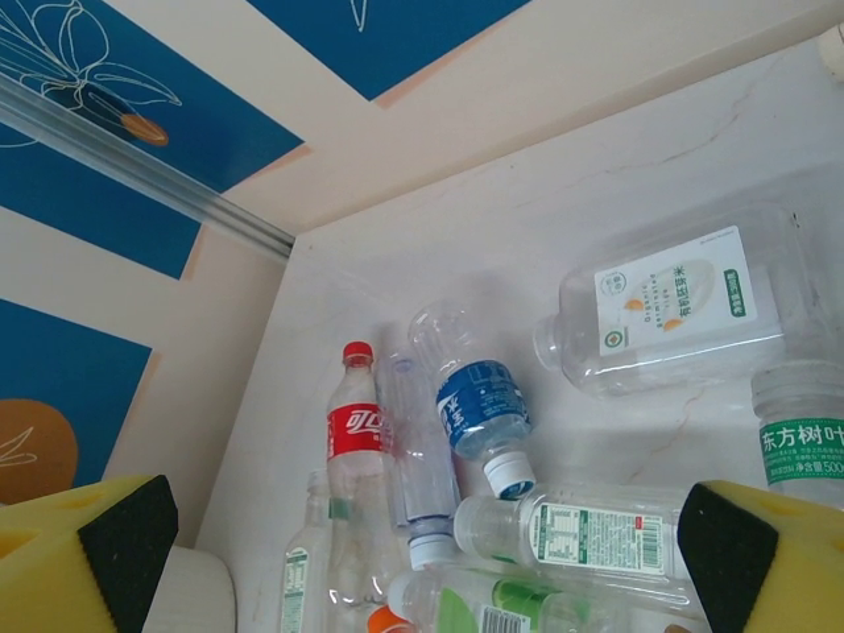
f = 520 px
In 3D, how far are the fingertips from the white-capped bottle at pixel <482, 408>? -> 27.2 cm.
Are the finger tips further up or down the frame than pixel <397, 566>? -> Up.
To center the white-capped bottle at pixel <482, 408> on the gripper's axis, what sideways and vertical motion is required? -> Right: 4.0 cm, down: 14.7 cm.
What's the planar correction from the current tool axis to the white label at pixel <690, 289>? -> Right: 14.9 cm, down: 4.5 cm.
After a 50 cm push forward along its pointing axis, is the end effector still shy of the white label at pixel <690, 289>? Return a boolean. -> False
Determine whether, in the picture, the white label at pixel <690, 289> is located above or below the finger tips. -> Above.
